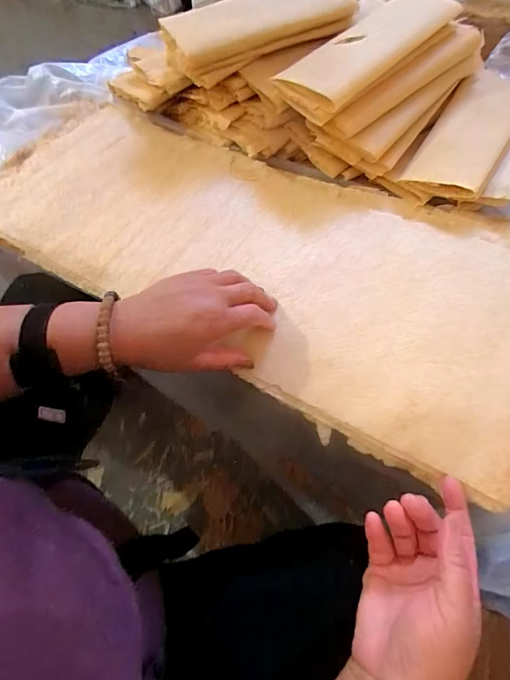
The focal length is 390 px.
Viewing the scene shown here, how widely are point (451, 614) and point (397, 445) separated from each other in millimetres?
118

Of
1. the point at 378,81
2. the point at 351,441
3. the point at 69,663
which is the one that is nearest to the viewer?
the point at 69,663

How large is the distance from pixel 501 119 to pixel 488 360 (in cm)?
35.9

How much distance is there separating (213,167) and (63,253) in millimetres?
231

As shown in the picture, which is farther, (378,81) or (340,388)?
(378,81)

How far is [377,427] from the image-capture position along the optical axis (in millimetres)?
362

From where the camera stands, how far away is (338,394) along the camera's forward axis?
384 millimetres

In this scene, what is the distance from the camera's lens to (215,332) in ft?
1.178

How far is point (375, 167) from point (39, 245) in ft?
1.440

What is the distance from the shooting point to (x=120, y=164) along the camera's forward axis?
56.1 cm

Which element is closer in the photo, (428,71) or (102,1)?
(428,71)

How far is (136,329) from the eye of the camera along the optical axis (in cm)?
35.2

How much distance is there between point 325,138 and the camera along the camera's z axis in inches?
19.60

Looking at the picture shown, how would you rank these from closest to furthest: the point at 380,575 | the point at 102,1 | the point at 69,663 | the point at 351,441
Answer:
the point at 69,663 < the point at 380,575 < the point at 351,441 < the point at 102,1

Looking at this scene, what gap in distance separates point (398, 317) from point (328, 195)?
21.0cm

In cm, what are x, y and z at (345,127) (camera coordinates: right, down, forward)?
(12.0, -27.8, 46.4)

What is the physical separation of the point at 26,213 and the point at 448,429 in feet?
1.782

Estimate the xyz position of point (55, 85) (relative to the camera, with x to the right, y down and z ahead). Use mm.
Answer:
(-346, -450, 663)

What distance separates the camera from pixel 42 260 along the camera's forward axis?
0.496 m

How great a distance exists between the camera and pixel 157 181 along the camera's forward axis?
544mm

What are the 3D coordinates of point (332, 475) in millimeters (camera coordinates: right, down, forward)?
(129, 207, 650)

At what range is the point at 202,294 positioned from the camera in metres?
0.367

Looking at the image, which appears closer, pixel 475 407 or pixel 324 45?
pixel 475 407
